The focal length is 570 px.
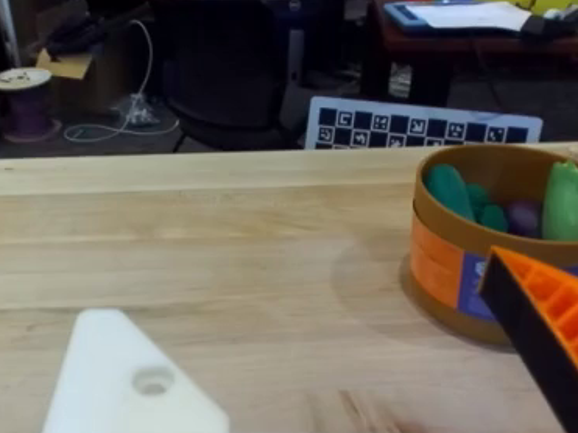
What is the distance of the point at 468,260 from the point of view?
0.380 meters

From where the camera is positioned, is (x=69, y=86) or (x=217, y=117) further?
(x=69, y=86)

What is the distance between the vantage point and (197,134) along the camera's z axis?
1861 millimetres

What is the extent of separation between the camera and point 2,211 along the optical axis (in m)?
0.539

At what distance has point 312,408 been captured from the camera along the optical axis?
0.359 m

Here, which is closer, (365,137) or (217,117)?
(365,137)

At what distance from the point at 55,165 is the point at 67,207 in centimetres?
9.9

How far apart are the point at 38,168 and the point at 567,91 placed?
3.513 metres

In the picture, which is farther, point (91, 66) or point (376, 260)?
point (91, 66)

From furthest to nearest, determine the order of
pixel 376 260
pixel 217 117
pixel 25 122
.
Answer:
pixel 25 122
pixel 217 117
pixel 376 260

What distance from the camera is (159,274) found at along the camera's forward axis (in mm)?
465

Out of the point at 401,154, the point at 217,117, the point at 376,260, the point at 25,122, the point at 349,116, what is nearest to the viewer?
the point at 376,260

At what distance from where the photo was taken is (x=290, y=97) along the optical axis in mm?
1929

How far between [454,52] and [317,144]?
0.438 metres

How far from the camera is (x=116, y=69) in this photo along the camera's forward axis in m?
3.128

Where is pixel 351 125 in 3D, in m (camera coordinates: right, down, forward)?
(0.174, -0.260, 1.664)

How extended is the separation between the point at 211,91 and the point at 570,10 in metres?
0.998

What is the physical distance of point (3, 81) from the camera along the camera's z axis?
2717mm

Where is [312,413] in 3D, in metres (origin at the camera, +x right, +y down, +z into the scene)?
(0.014, 0.123, 0.356)

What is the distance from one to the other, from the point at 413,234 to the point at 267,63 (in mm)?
1379

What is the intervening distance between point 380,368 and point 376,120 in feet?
4.343

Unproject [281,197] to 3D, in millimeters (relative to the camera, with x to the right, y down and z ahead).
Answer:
(-9, -20, 585)

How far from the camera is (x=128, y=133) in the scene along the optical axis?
9.467ft
